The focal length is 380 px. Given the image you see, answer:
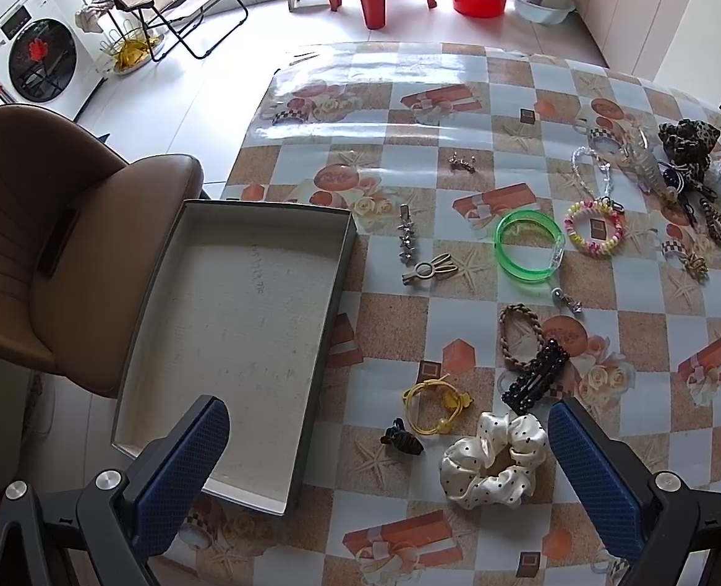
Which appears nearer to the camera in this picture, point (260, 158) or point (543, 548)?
point (543, 548)

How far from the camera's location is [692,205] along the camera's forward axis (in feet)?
1.144

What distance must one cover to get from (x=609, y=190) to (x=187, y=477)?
0.478m

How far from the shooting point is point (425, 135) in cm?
43.5

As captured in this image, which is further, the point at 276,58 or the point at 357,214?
the point at 276,58

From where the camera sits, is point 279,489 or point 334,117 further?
point 334,117

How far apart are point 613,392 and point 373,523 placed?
25.6 cm

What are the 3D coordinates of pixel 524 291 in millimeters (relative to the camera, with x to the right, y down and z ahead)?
(160, -2, 350)

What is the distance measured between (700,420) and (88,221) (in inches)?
41.17

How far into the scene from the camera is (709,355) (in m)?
0.285

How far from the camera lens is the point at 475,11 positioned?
1.346 metres

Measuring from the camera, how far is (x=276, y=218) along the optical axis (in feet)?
1.322

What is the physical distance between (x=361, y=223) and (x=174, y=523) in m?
0.357

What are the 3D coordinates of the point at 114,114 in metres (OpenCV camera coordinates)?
(-1.310, -0.918, 1.536)

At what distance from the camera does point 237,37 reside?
1.576 metres

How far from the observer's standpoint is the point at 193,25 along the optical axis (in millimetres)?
1720

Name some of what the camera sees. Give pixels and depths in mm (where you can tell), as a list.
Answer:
- yellow hair tie [435, 406]
- black beaded barrette [534, 377]: 307 mm
- silver rhinestone clip [405, 238]: 380 mm
- tan chair [41, 263]
- tabletop [505, 584]: 247 mm
- shallow cardboard box [234, 338]: 372 mm

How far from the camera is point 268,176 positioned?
1.468ft
